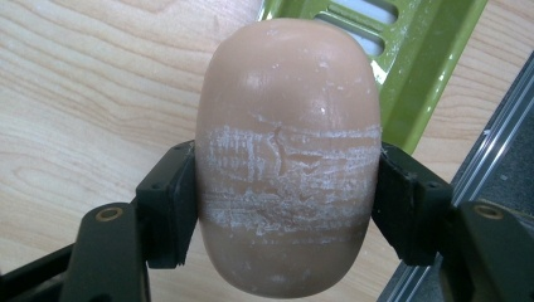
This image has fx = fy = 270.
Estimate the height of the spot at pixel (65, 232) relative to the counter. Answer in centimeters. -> 0.0 cm
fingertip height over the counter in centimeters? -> 5.6 cm
